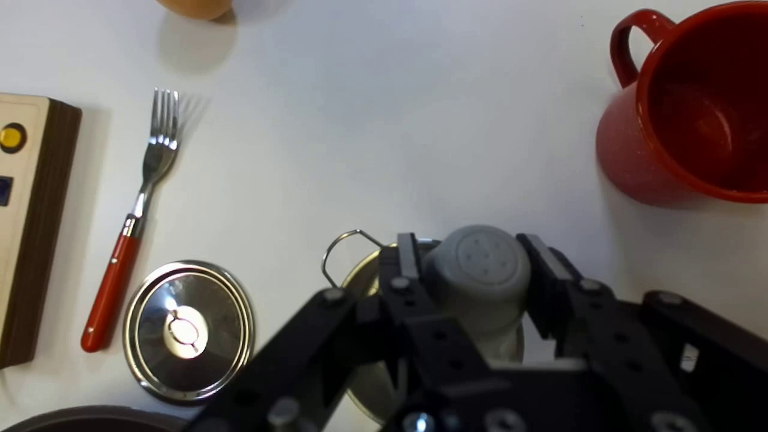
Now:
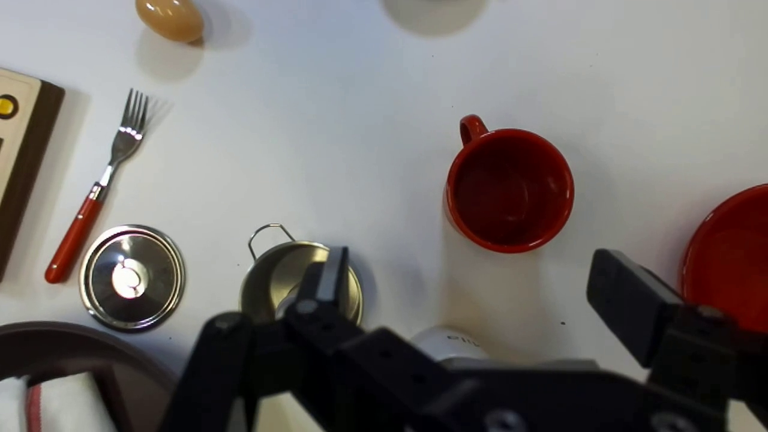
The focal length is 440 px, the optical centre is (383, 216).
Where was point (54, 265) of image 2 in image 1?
[90, 328]
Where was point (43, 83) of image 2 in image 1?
[52, 101]
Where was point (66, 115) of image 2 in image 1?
[85, 141]
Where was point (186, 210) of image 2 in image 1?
[243, 232]
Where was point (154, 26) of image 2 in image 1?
[171, 4]
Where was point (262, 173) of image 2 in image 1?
[334, 166]
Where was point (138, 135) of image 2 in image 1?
[172, 144]
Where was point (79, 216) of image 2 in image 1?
[113, 260]
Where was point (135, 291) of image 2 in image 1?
[194, 349]
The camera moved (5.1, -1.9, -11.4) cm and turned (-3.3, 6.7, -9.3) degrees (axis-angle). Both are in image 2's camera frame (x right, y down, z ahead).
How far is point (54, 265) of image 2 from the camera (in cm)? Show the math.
Same point in image 1: (90, 328)
Lens distortion: small
Without the rotation = (90, 328) rotated by (3.3, -6.7, 9.3) degrees = (-1, 254)
Parallax in x = -1 - 54 = -55 px
Pixels from centre = -1 - 383 = -384 px
Depth = (focal length · move right - pixels from centre · move ahead) / parallax = (440 · 5.1 - (-384) · (-11.4)) / (-55) = (2244 - 4377.6) / (-55) = -2133.6 / (-55) = 38.8 cm
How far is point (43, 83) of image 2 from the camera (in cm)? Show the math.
Same point in image 1: (52, 101)
Lens distortion: small
Without the rotation = (52, 101) rotated by (3.3, -6.7, 9.3) degrees = (-16, -3)
Parallax in y = -3 - 83 = -86 px
Pixels from centre = -3 - 216 = -219 px
Depth = (focal length · move down - pixels from centre · move ahead) / parallax = (440 · (-1.9) - (-219) · (-11.4)) / (-86) = (-836 - 2496.6) / (-86) = -3332.6 / (-86) = 38.8 cm
